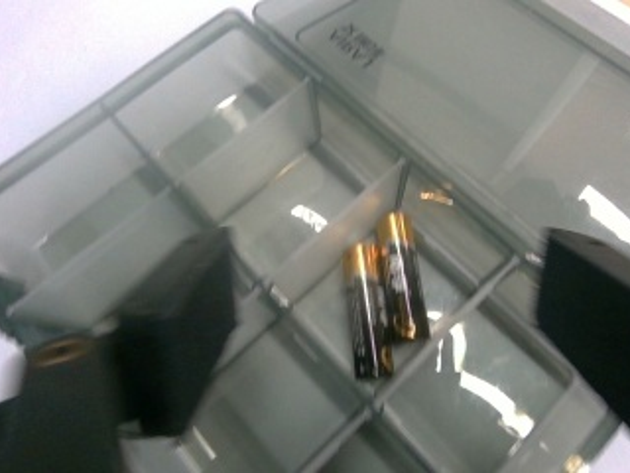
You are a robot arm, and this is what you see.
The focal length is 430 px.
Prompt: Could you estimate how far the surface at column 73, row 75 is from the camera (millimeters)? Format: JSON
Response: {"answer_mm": 221}

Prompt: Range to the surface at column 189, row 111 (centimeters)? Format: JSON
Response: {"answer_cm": 20.7}

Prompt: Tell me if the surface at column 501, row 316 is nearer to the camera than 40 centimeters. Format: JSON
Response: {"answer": true}

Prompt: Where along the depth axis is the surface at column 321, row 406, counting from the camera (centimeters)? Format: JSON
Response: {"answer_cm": 15.5}

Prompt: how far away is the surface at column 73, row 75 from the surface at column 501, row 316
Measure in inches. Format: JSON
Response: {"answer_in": 9.0}

